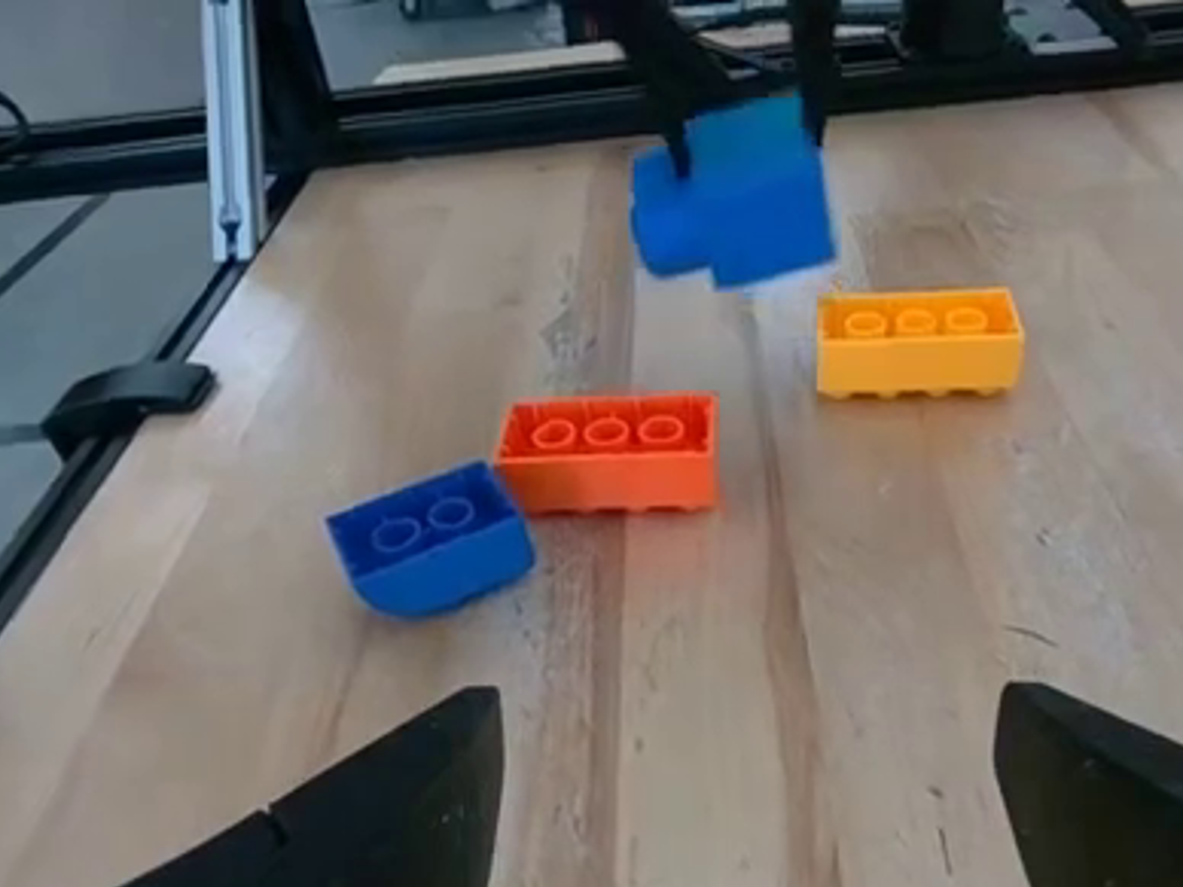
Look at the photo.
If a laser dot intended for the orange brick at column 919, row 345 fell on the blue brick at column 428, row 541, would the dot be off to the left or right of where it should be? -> left
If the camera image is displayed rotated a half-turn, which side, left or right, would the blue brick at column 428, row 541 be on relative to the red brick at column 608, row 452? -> right
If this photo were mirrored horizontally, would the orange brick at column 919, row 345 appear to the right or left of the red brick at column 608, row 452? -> left
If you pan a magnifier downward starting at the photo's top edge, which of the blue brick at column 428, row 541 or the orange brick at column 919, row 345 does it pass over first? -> the orange brick
